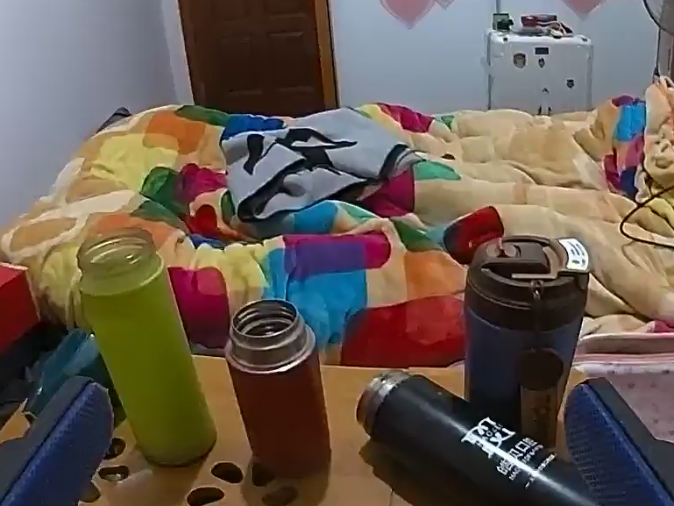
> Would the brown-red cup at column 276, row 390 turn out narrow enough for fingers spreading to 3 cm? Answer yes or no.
no
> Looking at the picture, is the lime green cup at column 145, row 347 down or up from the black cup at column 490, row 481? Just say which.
up
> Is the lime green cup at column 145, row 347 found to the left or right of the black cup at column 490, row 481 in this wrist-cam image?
left
